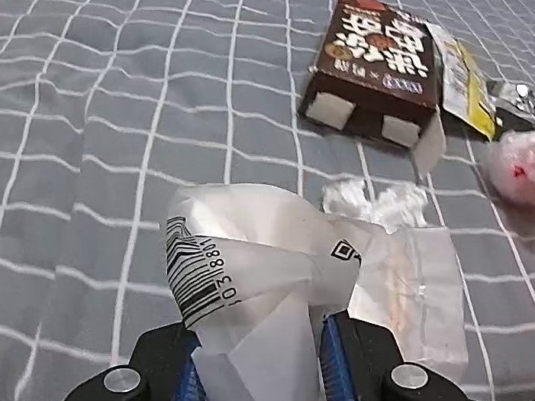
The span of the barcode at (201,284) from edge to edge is 14mm.
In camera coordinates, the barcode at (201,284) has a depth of 100mm.
